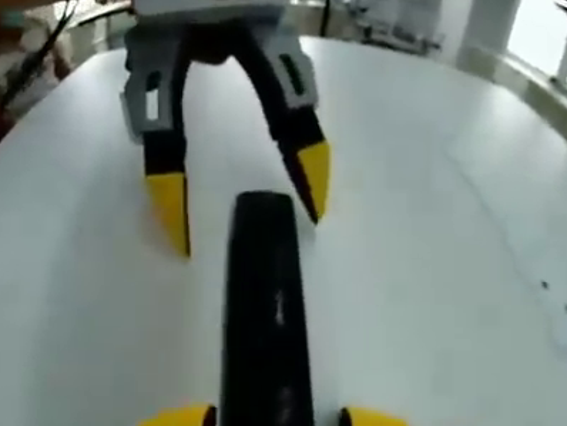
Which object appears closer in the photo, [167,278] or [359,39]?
[167,278]

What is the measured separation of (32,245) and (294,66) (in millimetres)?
215

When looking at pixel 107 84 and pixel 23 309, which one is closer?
pixel 23 309

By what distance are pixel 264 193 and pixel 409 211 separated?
111mm

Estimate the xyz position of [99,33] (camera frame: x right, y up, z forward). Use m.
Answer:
(-1.461, 1.561, 1.817)

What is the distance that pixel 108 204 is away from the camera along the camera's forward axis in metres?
0.197

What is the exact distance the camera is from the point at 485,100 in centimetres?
51.4

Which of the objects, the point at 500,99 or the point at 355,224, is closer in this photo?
the point at 355,224

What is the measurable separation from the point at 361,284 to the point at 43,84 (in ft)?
4.033

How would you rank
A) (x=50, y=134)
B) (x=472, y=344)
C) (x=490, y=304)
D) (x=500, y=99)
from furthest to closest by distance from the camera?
(x=500, y=99)
(x=50, y=134)
(x=490, y=304)
(x=472, y=344)

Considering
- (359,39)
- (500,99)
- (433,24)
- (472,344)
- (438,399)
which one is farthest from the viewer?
(433,24)

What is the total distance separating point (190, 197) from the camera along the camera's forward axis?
20.6 cm

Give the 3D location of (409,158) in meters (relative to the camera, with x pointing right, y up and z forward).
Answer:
(0.121, 0.056, 0.272)

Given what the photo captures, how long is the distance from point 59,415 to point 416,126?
415mm

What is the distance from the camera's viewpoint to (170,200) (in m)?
0.150

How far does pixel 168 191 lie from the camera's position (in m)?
0.148

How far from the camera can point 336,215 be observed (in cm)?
20.4

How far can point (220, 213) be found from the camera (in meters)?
0.197

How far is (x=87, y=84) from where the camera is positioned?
1.310ft

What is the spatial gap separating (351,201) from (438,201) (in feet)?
0.266

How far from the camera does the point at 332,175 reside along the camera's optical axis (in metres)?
0.236

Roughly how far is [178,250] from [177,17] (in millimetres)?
129

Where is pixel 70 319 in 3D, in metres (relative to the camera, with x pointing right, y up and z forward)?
(-0.121, -0.055, 0.131)
